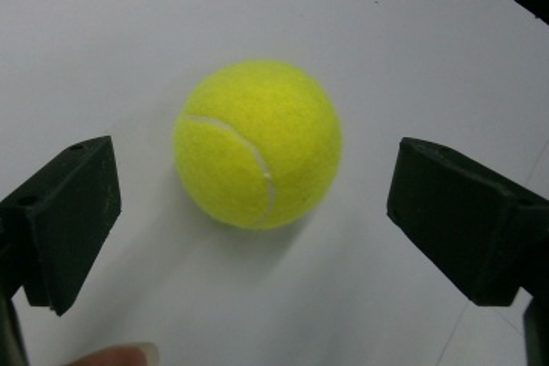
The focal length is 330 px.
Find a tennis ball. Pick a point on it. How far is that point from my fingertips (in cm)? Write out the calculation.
Where the fingertips would meet: at (247, 168), depth ≈ 10.8 cm
Tennis ball: at (258, 125), depth ≈ 10.6 cm
Forward = object depth - fingertip depth = 10.6 - 10.8 = -0.2 cm
Right of the fingertips ≈ 0.3 cm
Down from the fingertips ≈ -1.4 cm
Distance = sqrt(forward^2 + right^2 + down^2) = sqrt((-0.2)^2 + 0.3^2 + (-1.4)^2) = 1.4 cm
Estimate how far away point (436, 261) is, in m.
0.083
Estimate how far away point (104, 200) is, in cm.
9.1
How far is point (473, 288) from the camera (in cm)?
7.3
